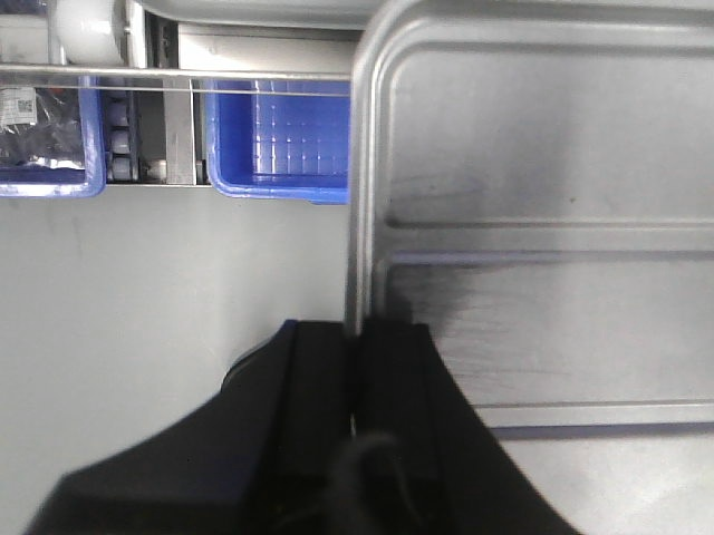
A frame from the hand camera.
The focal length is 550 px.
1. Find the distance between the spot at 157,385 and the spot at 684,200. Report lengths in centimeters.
90.3 cm.
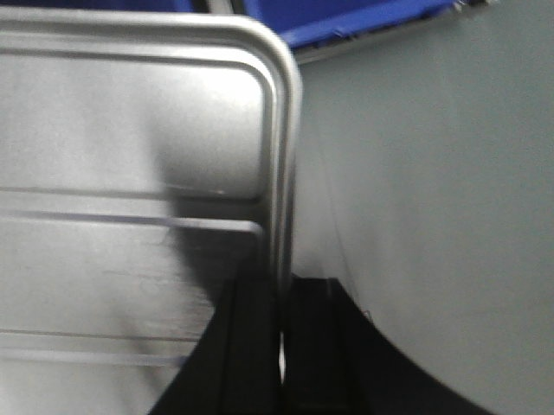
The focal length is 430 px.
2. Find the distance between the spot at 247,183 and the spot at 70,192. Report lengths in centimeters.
5.5 cm.
